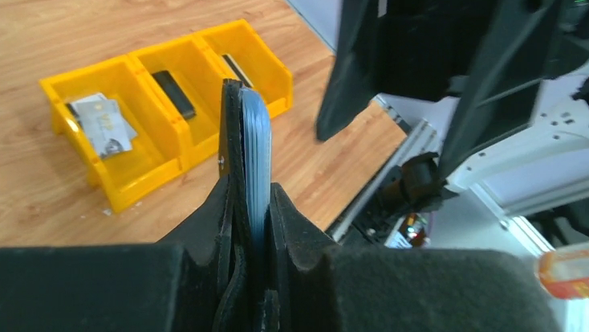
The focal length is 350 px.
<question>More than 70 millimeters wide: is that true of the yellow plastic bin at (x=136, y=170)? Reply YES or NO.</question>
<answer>YES</answer>
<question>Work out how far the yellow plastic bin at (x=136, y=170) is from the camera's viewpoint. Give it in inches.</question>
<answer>19.3 inches</answer>
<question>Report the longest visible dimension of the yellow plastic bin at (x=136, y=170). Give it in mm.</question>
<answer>181 millimeters</answer>
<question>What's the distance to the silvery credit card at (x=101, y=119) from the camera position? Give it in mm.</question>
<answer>481 millimeters</answer>
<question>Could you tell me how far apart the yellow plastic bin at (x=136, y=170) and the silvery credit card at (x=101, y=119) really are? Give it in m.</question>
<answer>0.086 meters</answer>
